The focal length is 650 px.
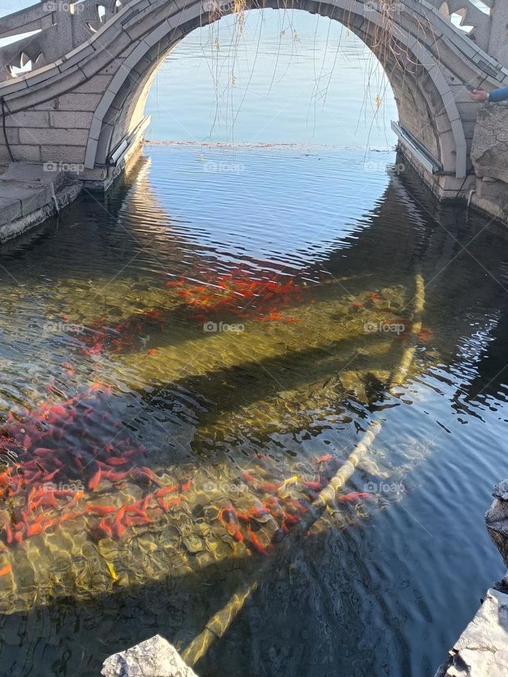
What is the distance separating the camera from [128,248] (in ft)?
35.7

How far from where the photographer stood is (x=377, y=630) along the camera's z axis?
4381 millimetres

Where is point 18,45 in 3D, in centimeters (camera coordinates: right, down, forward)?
(-499, -623, 1297)

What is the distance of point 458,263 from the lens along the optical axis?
11180 millimetres

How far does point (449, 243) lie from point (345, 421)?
6716 millimetres

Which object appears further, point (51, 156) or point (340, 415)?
point (51, 156)

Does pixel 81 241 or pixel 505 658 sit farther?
pixel 81 241

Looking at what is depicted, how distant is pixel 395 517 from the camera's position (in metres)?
5.35

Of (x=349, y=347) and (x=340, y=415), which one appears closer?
(x=340, y=415)

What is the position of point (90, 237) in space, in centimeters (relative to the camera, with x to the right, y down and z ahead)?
(-293, -181, 1134)

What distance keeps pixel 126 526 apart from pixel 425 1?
1210 centimetres

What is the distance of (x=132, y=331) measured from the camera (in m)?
8.08

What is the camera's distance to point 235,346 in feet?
25.9

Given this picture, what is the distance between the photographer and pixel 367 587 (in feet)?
15.4

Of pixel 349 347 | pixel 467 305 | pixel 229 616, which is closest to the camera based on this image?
pixel 229 616

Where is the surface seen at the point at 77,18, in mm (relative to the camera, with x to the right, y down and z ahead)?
(-3655, -6624, 12679)

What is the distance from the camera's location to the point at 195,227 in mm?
11892

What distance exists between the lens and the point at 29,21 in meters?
12.8

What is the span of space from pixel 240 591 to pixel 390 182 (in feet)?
44.1

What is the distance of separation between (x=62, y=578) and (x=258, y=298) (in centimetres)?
535

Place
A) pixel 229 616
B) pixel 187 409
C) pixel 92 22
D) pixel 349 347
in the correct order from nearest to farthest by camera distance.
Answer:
pixel 229 616, pixel 187 409, pixel 349 347, pixel 92 22

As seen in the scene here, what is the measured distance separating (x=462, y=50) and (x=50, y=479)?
11613mm

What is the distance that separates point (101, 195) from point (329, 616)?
11095 millimetres
